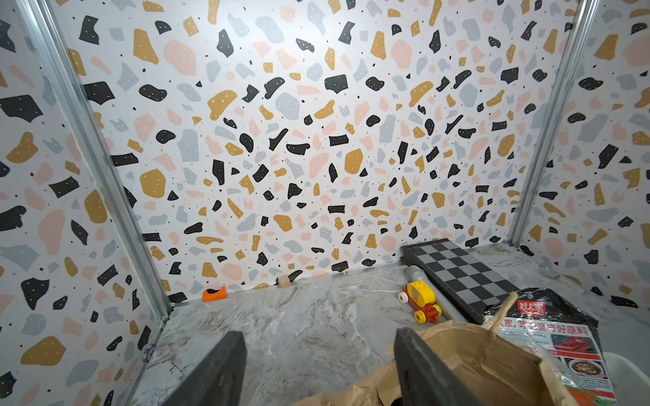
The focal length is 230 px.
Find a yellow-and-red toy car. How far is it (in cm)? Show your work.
Location: (416, 293)
Opposite edges: (414, 309), (434, 292)
Size in the image = √((434 − 414)² + (309 − 292)²) = 26 px
Actual size ≈ 6.3 cm
Depth = focal length × actual size / size in the image = 230 × 6.3 / 26 = 55.7 cm
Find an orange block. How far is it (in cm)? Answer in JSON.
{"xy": [213, 295], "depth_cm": 64.0}
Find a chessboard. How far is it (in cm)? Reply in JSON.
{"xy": [475, 288], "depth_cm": 58.1}
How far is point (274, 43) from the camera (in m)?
0.484
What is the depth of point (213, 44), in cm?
45.8
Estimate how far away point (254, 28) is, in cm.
46.6
